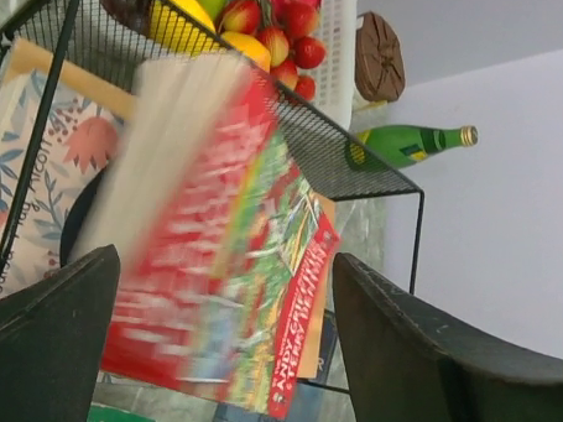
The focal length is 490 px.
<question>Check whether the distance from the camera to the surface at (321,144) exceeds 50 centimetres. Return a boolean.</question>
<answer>False</answer>
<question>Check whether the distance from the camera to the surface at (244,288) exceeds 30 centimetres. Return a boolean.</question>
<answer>False</answer>
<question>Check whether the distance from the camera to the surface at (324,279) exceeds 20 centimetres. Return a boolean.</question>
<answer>True</answer>
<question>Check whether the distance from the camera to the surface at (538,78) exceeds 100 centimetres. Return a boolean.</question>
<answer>False</answer>
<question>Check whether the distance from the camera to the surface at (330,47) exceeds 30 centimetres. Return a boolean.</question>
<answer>True</answer>
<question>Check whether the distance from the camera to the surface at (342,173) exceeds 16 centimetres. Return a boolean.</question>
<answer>True</answer>
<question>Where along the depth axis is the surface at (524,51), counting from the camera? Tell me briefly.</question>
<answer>Looks like 77.6 centimetres.</answer>
